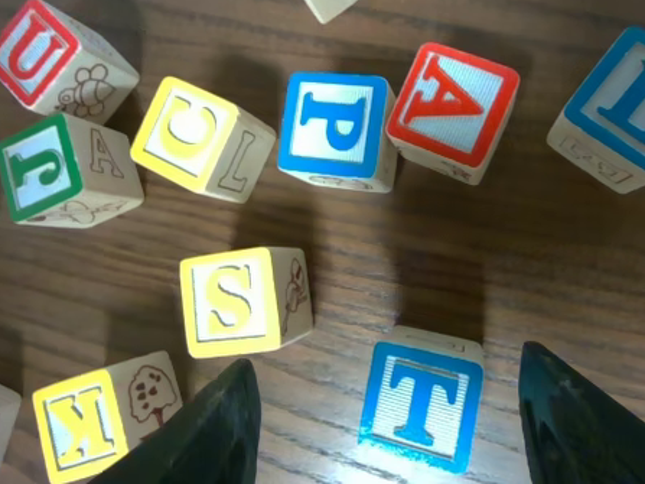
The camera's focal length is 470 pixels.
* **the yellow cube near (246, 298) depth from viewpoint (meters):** 0.137
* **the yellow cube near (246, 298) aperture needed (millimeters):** 40
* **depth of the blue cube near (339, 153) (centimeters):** 13.5
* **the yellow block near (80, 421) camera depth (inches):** 5.7
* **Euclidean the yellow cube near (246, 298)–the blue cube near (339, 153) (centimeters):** 5.0
